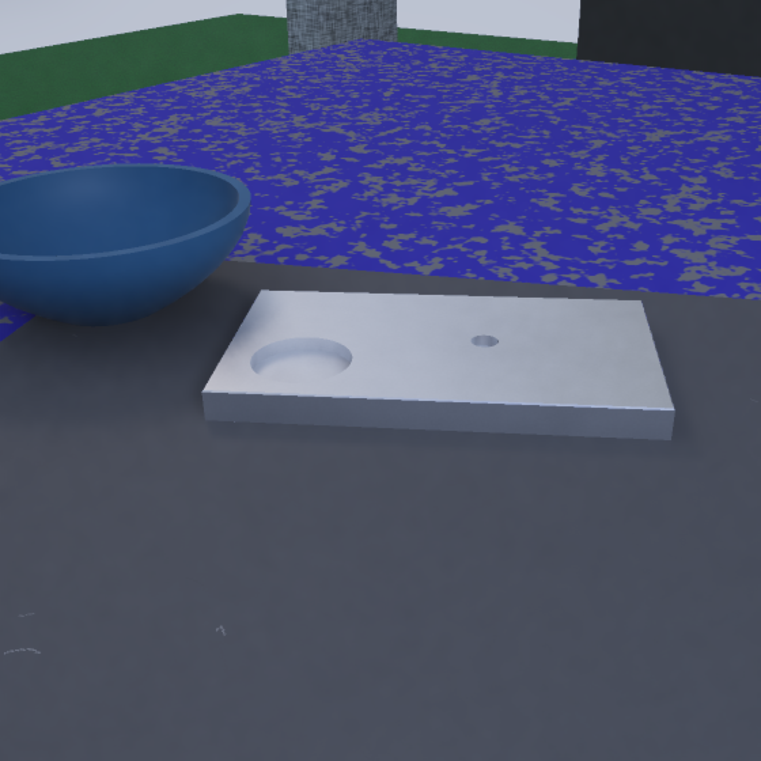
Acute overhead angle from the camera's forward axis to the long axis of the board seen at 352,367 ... 83°
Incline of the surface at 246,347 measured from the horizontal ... 0°
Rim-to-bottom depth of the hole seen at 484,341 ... 0.4 centimeters
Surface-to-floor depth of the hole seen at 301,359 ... 0.5 centimeters
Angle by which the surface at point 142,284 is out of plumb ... 33°
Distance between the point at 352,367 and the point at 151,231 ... 15.8 centimeters
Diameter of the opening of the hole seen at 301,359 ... 3.5 centimeters
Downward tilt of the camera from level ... 28°
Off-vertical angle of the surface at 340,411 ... 0°
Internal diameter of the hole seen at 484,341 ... 1.0 centimeters
